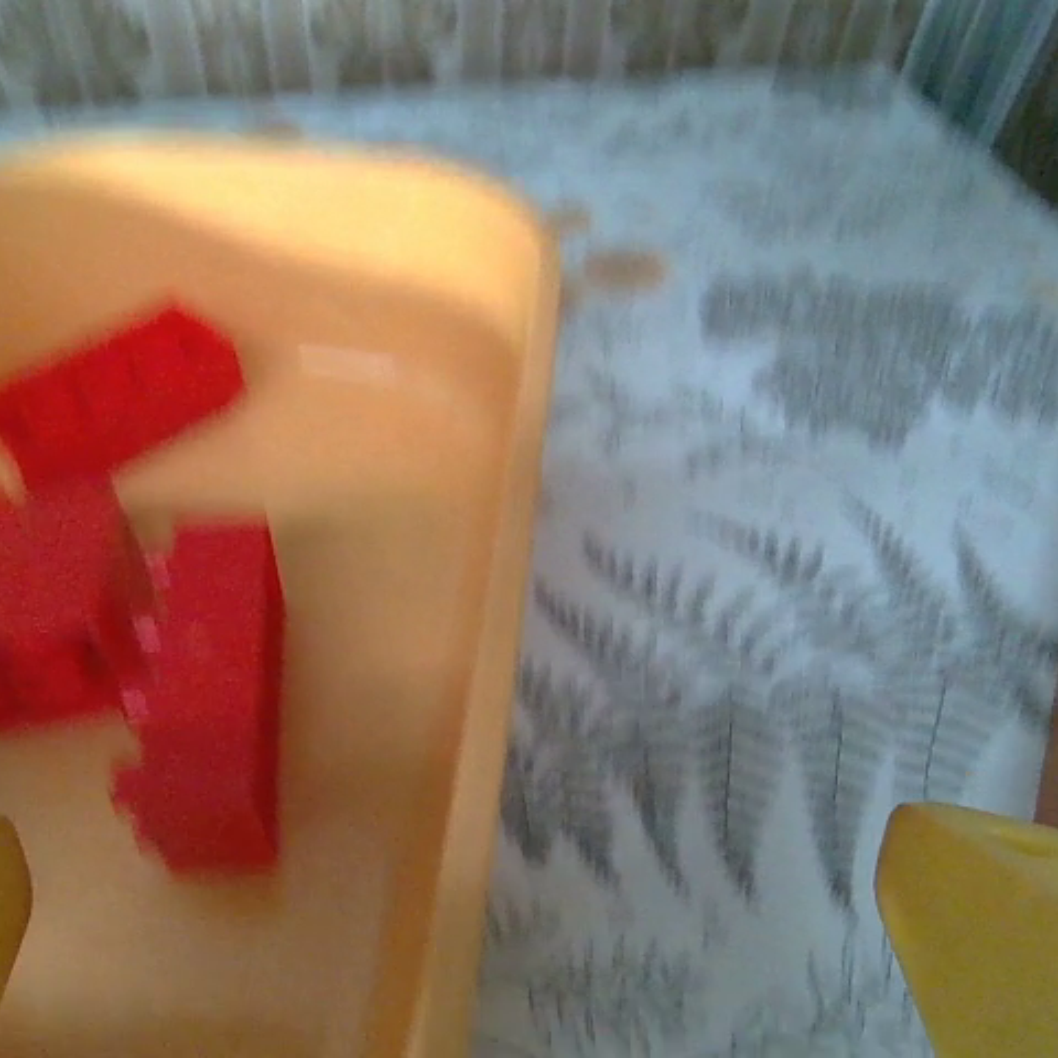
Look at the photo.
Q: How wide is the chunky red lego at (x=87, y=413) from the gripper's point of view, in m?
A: 0.033 metres.
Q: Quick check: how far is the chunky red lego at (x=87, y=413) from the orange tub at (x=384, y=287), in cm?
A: 8.4 centimetres.
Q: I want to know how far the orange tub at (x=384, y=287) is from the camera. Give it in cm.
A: 23.2 centimetres.
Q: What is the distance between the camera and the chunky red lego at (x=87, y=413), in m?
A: 0.216 metres.
